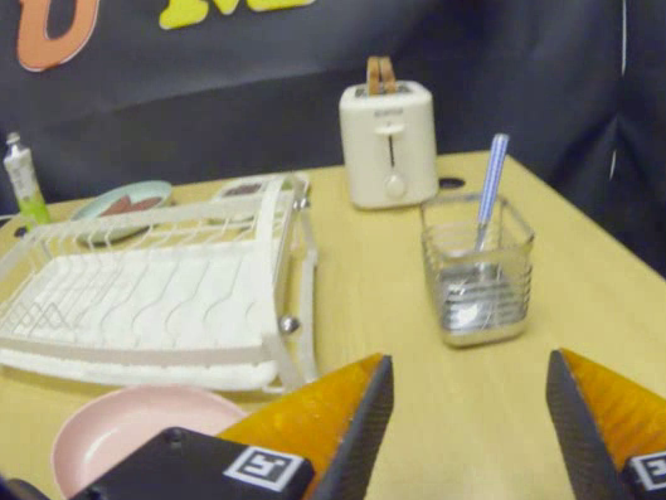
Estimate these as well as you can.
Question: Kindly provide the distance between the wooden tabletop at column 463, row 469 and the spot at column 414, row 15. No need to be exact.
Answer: 33 in.

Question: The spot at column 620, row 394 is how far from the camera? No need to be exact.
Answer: 4 in.

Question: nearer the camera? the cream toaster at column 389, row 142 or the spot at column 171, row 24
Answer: The cream toaster at column 389, row 142.

